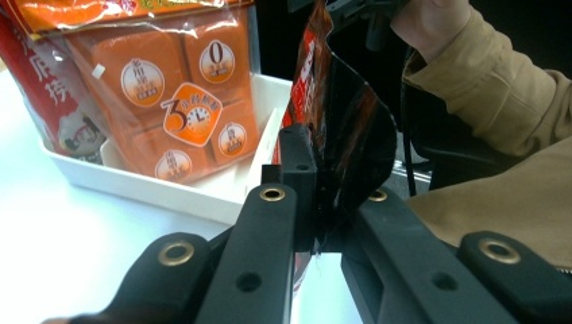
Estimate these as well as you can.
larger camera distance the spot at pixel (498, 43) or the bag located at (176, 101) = spot at pixel (498, 43)
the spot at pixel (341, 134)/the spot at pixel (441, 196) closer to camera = spot at pixel (341, 134)
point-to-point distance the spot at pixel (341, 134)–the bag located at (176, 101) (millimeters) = 211
